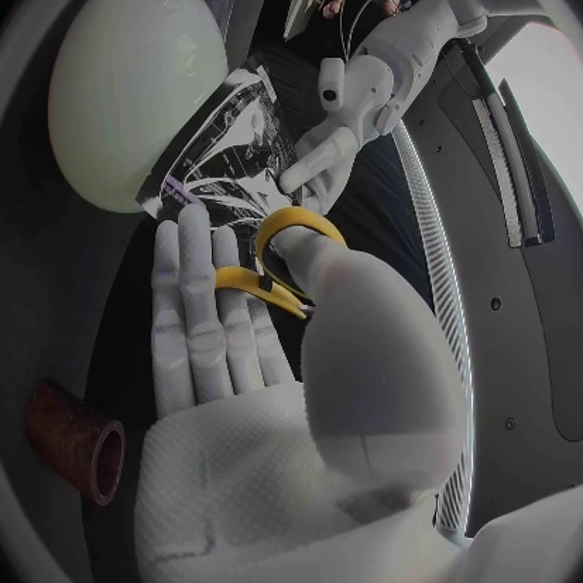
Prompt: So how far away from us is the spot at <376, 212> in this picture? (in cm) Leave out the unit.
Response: 120.2

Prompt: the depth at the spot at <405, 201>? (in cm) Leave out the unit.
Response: 149.7

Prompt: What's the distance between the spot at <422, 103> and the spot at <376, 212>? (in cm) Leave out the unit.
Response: 180.8

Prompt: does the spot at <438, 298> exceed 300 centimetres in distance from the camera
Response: No

